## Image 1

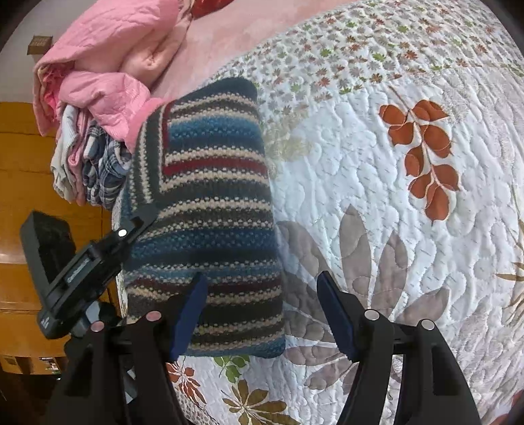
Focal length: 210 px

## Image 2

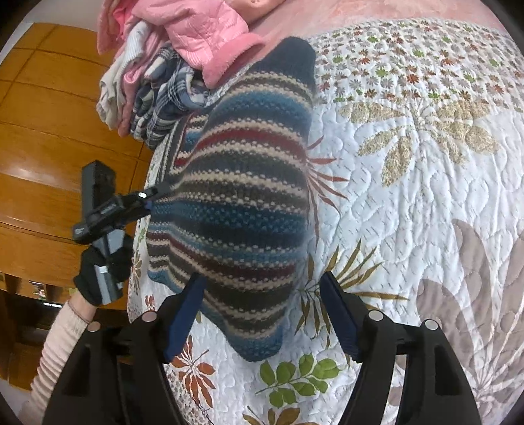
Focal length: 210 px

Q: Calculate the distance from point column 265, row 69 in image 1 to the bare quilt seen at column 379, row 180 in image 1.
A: 0.204m
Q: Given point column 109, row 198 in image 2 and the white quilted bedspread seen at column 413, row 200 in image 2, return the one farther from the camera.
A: point column 109, row 198 in image 2
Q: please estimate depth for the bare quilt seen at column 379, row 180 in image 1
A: 0.142m
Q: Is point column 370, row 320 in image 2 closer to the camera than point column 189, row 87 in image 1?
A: yes
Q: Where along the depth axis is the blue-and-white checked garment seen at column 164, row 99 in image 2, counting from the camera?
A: 0.400m
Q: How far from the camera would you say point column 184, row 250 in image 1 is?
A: 0.146m
